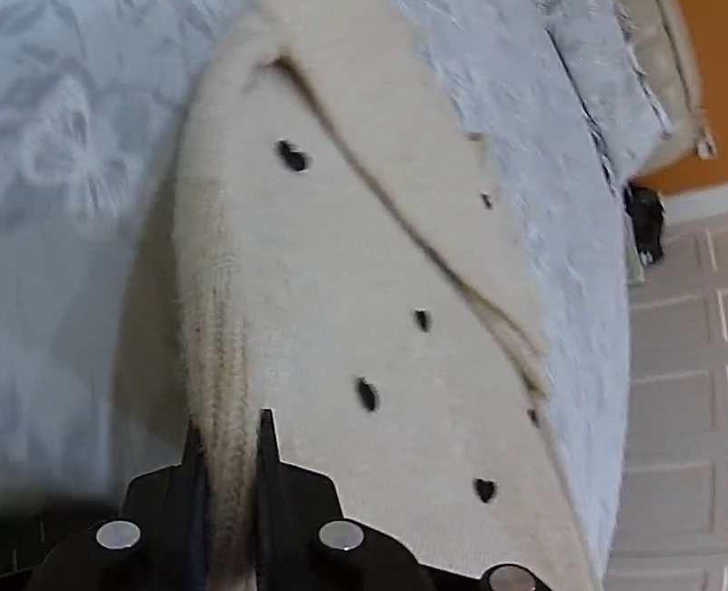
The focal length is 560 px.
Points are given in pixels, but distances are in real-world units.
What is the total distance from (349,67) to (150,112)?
13.9 centimetres

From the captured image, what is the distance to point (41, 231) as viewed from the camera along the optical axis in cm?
20.2

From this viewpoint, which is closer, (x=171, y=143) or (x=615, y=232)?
(x=171, y=143)

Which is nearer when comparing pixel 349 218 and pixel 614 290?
pixel 349 218

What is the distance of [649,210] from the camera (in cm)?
236.5

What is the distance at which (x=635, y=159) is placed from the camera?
166.0 centimetres

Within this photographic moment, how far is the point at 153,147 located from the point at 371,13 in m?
0.238

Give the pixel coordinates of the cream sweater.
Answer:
(376, 277)

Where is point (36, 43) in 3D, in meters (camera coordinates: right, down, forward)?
(-0.145, -0.119, 0.205)

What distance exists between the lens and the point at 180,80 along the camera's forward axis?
10.91 inches

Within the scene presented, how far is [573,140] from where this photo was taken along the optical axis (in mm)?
1269

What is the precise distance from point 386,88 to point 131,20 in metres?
0.187

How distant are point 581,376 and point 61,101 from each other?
91.8 centimetres

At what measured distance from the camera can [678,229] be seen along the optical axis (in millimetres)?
2456

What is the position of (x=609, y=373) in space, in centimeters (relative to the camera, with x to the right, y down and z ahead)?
(57.4, 17.5, 118.4)

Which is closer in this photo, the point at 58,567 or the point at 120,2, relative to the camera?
the point at 58,567

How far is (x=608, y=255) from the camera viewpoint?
1.400 m

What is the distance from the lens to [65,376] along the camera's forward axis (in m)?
0.203
